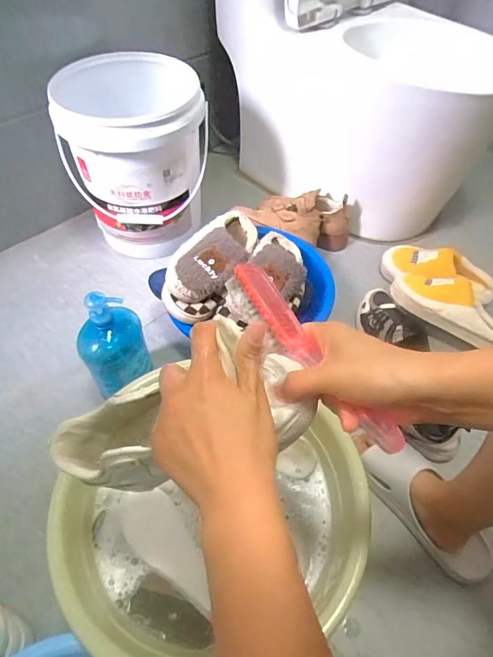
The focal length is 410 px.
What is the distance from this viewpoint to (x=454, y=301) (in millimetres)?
838

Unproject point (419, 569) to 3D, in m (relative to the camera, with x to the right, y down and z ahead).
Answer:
(0.261, 0.364, 0.623)

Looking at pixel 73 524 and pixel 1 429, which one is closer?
pixel 73 524

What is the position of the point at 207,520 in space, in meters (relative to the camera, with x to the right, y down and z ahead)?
(-0.023, 0.112, 0.240)

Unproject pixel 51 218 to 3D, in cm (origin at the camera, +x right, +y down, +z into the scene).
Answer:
(-48.3, -27.4, 102.6)

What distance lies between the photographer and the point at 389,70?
101.9cm

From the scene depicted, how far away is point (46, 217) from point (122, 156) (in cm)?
35.4

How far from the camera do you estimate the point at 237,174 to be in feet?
3.94

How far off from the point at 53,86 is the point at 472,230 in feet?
3.32

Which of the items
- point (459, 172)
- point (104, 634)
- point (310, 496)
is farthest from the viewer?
point (459, 172)

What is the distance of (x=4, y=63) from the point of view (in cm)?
81.2

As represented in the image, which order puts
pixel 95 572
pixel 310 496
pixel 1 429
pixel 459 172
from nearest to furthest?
pixel 95 572 → pixel 310 496 → pixel 1 429 → pixel 459 172

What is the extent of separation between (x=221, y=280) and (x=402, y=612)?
58.5 cm

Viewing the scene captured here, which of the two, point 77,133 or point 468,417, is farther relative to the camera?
point 77,133

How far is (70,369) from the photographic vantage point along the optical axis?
2.681ft

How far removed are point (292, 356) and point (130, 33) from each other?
122.1 cm

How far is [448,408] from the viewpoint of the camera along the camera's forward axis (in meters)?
0.28

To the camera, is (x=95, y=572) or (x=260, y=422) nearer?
(x=260, y=422)

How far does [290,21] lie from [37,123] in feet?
1.91

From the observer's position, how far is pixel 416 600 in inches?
23.74

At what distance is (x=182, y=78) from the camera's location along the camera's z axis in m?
0.83

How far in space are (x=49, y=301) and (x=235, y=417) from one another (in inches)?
31.14

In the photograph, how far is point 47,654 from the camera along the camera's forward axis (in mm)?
490
